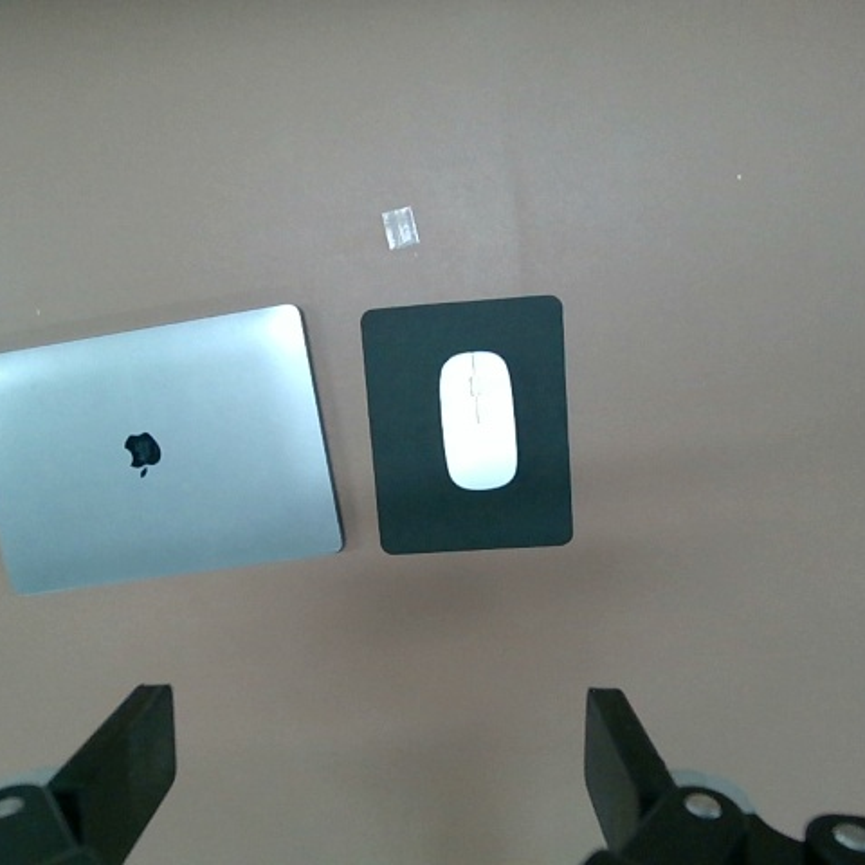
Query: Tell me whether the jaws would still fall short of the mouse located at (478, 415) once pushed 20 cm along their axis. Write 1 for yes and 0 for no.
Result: 1
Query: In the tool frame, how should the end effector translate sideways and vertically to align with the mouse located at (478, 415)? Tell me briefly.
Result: Move 5.3 cm right and 4.7 cm up.
